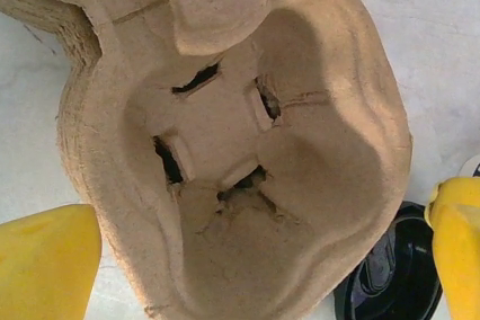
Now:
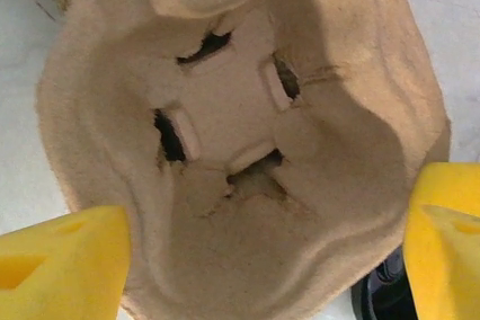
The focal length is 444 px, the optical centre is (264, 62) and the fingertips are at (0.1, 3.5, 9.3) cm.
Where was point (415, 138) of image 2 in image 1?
[385, 152]
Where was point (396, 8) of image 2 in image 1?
[370, 43]
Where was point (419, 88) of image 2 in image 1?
[389, 111]
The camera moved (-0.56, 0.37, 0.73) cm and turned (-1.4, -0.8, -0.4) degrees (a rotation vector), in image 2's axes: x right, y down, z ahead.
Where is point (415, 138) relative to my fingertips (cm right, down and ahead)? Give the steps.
In image 1: (385, 152)
Lens distortion: small
Without the rotation = (385, 152) rotated by (1.4, 0.8, 0.4) degrees = (391, 142)
Disparity in x = 391 - 415 = -24 px
Pixels from centre = 391 - 264 = 127 px
Depth = (focal length · move right - pixels from centre · move ahead) / disparity = (444 · (-0.56) - 127 · 0.73) / (-24) = (-248.64 - 92.71) / (-24) = -341.35 / (-24) = 14.2 cm
Right of the camera = (x - centre x) · depth / focal length = (415 - 264) · 14.2 / 444 = 4.8 cm
Down from the camera = (y - centre y) · depth / focal length = (138 - 62) · 14.2 / 444 = 2.4 cm
From the fingertips = (right, down, depth) - fingertips = (4.8, 2.4, 14.2) - (0.1, 3.5, 9.3) = (4.7, -1.1, 4.9) cm
Between the fingers? no
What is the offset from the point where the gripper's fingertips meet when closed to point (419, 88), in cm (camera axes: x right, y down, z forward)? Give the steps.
In image 1: (389, 111)
Lens distortion: small
Without the rotation = (389, 111) rotated by (1.4, 0.8, 0.4) degrees = (395, 101)
Disparity in x = 395 - 419 = -24 px
Pixels from centre = 395 - 264 = 131 px
Depth = (focal length · move right - pixels from centre · move ahead) / disparity = (444 · (-0.56) - 131 · 0.73) / (-24) = (-248.64 - 95.63) / (-24) = -344.27 / (-24) = 14.3 cm
Right of the camera = (x - centre x) · depth / focal length = (419 - 264) · 14.3 / 444 = 5.0 cm
Down from the camera = (y - centre y) · depth / focal length = (88 - 62) · 14.3 / 444 = 0.8 cm
From the fingertips = (right, down, depth) - fingertips = (5.0, 0.8, 14.3) - (0.1, 3.5, 9.3) = (4.9, -2.7, 5.0) cm
Between the fingers? no
